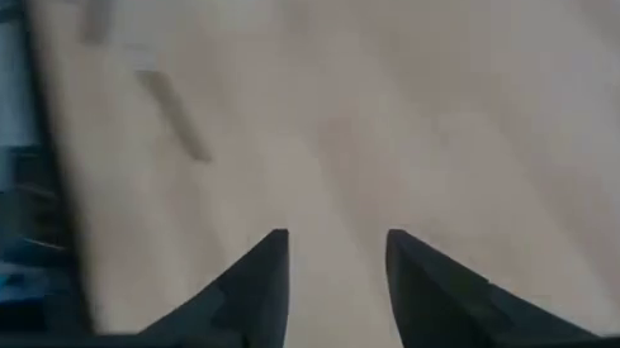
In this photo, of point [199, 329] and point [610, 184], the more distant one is point [610, 184].
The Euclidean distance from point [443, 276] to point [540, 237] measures 269 millimeters.
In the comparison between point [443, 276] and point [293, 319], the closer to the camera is point [443, 276].
